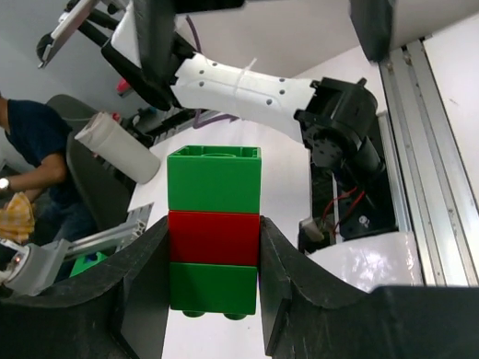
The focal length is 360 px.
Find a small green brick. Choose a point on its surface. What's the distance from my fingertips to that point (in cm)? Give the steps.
Where the fingertips would meet: pixel (215, 224), depth: about 14.9 cm
Small green brick: pixel (202, 288), depth: about 12.8 cm
Ahead = object depth - fingertip depth = 12.8 - 14.9 = -2.1 cm
Right of the fingertips: about -0.4 cm
Down from the fingertips: about 2.0 cm
Straight-line distance = sqrt(ahead^2 + right^2 + down^2) = sqrt((-2.1)^2 + (-0.4)^2 + 2.0^2) = 2.9 cm
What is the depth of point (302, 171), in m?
0.580
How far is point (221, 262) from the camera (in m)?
0.126
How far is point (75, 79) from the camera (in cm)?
258.9
